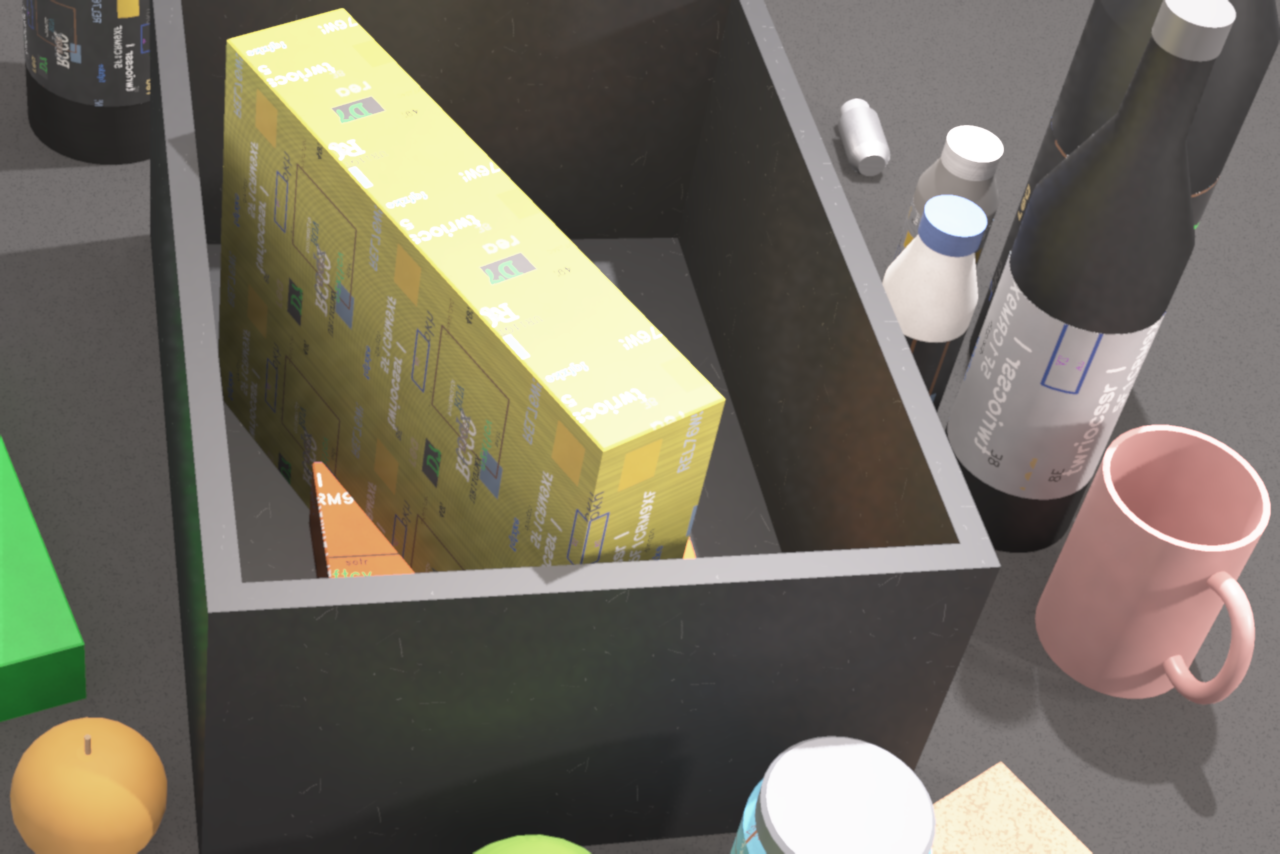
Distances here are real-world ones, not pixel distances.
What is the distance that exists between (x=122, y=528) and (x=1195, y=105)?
51.6cm

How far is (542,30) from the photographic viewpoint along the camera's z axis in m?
1.074

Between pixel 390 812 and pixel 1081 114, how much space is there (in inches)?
18.54

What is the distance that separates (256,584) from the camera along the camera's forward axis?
2.488 feet

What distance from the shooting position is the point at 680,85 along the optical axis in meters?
1.118

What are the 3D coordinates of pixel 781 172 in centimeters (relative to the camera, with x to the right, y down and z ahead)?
(6.7, -12.1, 101.8)

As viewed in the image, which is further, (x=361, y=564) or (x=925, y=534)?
(x=361, y=564)

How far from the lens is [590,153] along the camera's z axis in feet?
3.735

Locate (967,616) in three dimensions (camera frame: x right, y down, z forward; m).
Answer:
(0.129, 0.075, 0.842)

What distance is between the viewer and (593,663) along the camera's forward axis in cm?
81.4

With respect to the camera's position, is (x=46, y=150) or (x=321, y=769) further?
(x=46, y=150)

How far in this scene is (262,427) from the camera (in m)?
1.021

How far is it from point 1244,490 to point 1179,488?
37 mm

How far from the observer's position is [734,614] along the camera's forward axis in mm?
810

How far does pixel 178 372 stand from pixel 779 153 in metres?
0.310

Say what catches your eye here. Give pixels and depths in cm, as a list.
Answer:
- bottle (1085, 294): 95.0 cm
- box (435, 327): 84.2 cm

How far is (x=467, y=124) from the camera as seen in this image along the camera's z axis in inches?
43.59

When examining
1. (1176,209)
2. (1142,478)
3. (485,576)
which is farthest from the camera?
(1142,478)
